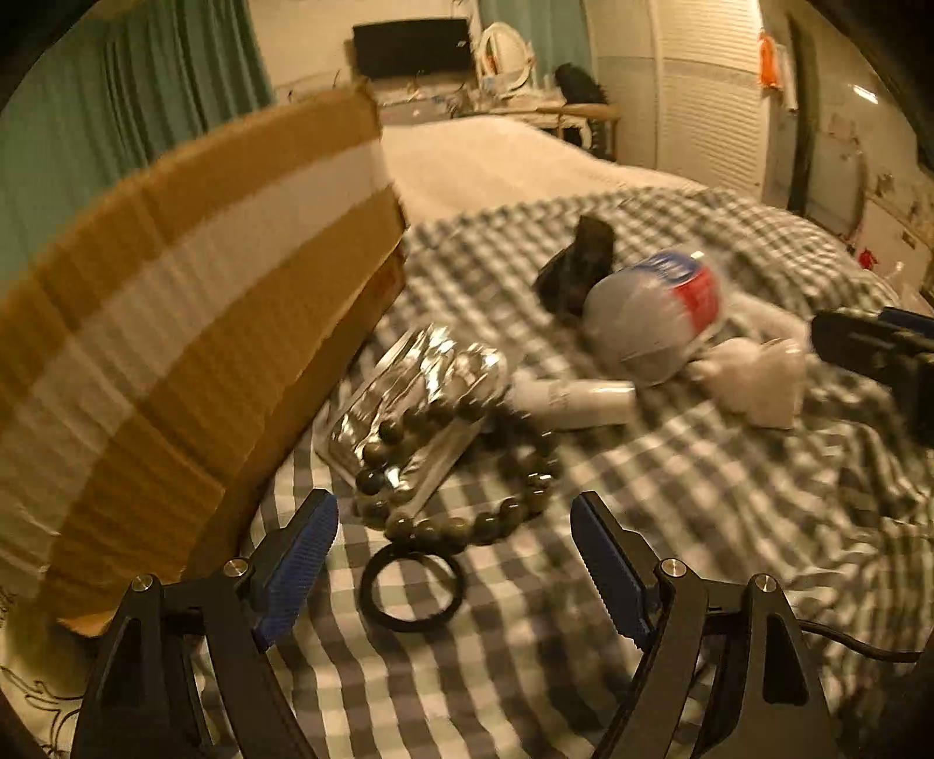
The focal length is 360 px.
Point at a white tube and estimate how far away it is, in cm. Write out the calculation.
Position in the image: (575, 402)
Endpoints: (567, 430), (573, 379)
Size in pixels = sqrt((573 - 567)**2 + (430 - 379)**2) = 51 px
Actual size ~ 2.3 cm
Depth = focal length * actual size / size in pixels = 360 * 2.3 / 51 = 16.2 cm
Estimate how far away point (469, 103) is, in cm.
161.7
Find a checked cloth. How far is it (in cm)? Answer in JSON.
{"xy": [672, 526], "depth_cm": 12.0}
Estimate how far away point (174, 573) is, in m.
0.092
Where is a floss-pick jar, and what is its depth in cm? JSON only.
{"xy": [648, 319], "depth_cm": 14.9}
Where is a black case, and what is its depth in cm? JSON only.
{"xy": [578, 269], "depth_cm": 19.6}
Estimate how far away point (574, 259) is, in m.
0.197
